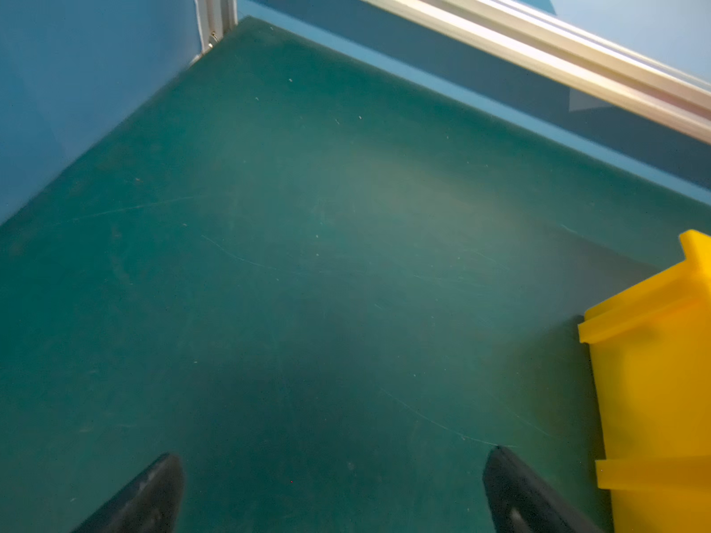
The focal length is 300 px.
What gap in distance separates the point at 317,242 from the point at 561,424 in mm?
188

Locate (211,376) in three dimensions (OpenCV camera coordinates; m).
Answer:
(-0.077, 0.055, 0.150)

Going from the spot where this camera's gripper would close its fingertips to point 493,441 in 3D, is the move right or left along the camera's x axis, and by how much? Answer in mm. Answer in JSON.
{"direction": "right", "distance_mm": 86}

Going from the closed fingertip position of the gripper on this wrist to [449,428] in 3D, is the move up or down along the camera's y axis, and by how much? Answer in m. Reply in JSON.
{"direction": "down", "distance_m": 0.029}

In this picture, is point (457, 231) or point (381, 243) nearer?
point (381, 243)

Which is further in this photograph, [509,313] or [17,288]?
[509,313]

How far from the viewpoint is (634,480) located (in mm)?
157

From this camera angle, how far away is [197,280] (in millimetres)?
174

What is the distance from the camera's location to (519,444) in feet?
0.574

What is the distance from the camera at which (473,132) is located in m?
0.338

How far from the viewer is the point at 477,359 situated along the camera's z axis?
0.197m

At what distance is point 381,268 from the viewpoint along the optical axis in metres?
0.214

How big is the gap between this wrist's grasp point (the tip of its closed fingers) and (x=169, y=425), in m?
0.094

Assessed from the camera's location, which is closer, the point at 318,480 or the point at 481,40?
the point at 318,480

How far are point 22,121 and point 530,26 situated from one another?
414mm

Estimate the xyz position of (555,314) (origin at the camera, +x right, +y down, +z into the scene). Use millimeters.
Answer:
(147, 35, 233)

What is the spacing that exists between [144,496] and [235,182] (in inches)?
7.64

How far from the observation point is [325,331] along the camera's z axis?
0.588 ft

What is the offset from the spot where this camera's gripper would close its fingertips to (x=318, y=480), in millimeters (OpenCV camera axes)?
(-10, 41, 49)

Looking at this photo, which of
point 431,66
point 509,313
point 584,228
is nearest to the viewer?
point 509,313

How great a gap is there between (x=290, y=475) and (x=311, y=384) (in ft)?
0.136

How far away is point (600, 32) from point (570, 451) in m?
0.361

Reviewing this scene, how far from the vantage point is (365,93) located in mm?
326

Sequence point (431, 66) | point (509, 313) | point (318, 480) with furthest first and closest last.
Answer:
point (431, 66)
point (509, 313)
point (318, 480)

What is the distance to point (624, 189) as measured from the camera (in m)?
0.352

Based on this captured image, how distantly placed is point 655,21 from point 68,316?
1.692 ft

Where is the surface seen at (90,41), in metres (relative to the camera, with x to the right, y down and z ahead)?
(-0.209, -0.165, 0.229)
